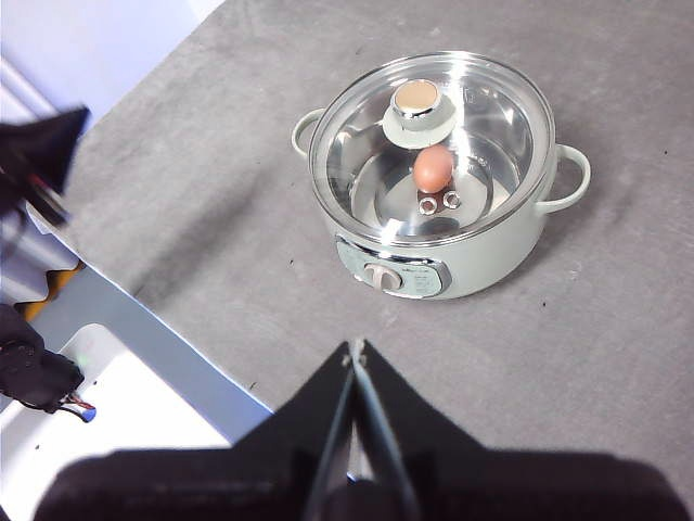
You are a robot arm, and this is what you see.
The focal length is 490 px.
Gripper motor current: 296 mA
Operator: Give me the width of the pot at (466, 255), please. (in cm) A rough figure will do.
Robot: 24 centimeters
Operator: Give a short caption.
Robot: A robot gripper near a lidded electric pot on a grey table.
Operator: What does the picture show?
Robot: A pale electric pot with a clear lid sits on a grey surface with a brown egg visible in it, while dark gripper fingers reach in from the bottom edge.
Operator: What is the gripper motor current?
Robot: The gripper motor current is 296 mA.
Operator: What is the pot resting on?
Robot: The pot is resting on a grey surface.
